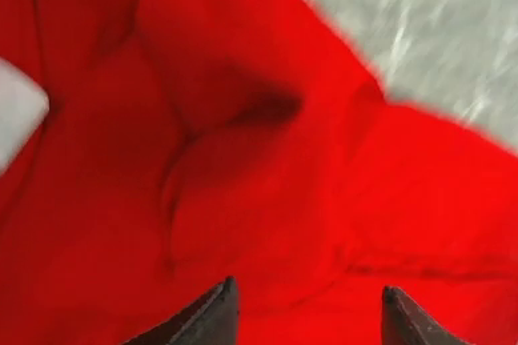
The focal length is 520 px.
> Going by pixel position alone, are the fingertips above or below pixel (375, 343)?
above
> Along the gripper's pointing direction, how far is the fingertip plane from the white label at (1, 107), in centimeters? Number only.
4.7
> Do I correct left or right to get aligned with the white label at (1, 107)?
left
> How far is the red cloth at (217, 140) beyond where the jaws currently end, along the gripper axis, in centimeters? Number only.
8.7
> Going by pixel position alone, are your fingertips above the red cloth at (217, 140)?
no
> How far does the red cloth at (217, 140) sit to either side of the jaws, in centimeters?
4.2 to the left
